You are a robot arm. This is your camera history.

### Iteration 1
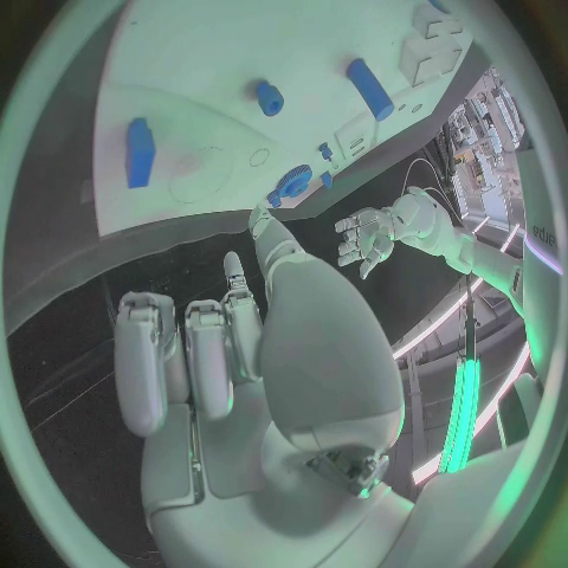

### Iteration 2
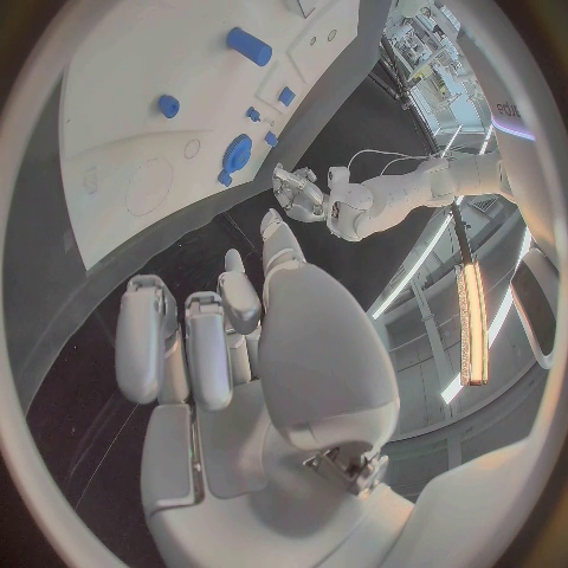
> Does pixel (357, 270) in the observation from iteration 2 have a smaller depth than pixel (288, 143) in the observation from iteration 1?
Nope
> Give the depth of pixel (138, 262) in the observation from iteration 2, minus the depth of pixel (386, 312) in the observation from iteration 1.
-880 millimetres
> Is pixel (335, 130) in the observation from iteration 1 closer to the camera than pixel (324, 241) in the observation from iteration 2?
Yep
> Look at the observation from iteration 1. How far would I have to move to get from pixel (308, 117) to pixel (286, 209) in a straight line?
Approx. 278 millimetres
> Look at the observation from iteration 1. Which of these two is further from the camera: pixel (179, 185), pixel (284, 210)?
Pixel (284, 210)
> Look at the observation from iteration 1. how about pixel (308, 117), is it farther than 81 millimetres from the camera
Yep
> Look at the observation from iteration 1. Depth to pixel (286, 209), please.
Approx. 389 millimetres
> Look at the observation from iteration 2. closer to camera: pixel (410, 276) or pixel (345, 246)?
Pixel (345, 246)
